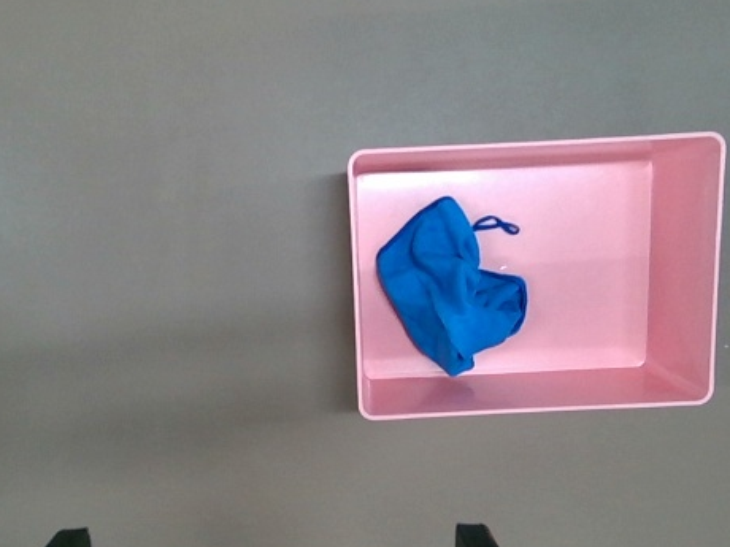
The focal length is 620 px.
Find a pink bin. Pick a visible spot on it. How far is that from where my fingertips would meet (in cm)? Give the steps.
Where the fingertips would meet: at (274, 536), depth ≈ 16.4 cm
Pink bin: at (616, 248), depth ≈ 62.8 cm
Forward = object depth - fingertip depth = 62.8 - 16.4 = 46.4 cm
Right of the fingertips ≈ 32.1 cm
Down from the fingertips ≈ -12.7 cm
Total distance = sqrt(forward^2 + right^2 + down^2) = sqrt(46.4^2 + 32.1^2 + (-12.7)^2) = 57.8 cm
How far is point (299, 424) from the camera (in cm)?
66.8
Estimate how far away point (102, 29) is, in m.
0.604
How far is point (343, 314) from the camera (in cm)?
64.6
